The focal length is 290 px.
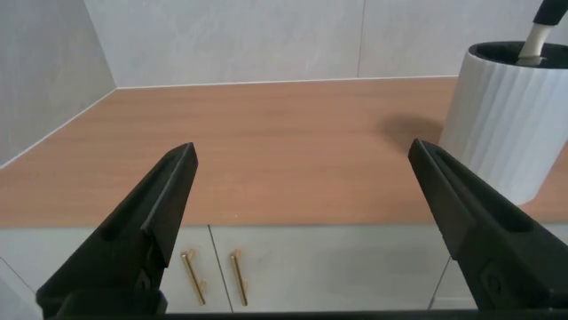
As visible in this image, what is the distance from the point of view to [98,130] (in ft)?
2.197

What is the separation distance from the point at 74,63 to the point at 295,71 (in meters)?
0.590

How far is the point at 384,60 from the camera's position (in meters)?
0.864

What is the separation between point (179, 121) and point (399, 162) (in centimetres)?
49.7

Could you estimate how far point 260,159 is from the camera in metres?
0.536

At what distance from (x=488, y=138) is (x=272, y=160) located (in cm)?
33.2

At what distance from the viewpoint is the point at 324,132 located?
0.615 meters

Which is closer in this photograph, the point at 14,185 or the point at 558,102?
the point at 558,102

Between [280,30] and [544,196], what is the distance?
70.6 cm

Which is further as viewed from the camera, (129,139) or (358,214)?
(129,139)

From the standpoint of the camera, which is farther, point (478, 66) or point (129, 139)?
point (129, 139)

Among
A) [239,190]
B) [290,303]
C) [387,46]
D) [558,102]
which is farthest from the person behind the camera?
[387,46]

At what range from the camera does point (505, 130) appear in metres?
0.363

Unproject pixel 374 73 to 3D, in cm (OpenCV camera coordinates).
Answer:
(27.9, -28.2, 89.0)

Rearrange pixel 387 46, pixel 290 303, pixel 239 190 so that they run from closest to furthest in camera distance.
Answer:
pixel 239 190
pixel 290 303
pixel 387 46

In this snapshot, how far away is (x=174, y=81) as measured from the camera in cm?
90.7

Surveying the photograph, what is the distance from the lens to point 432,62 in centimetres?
86.9

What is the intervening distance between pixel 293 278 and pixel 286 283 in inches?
0.79

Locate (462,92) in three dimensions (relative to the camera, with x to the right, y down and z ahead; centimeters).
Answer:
(25.1, -10.1, 40.1)

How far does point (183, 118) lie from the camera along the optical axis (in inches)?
27.64

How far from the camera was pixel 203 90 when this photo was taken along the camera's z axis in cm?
86.9

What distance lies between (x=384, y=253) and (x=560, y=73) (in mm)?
326

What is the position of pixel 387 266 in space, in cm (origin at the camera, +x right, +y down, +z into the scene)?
(17.9, 17.5, 49.8)
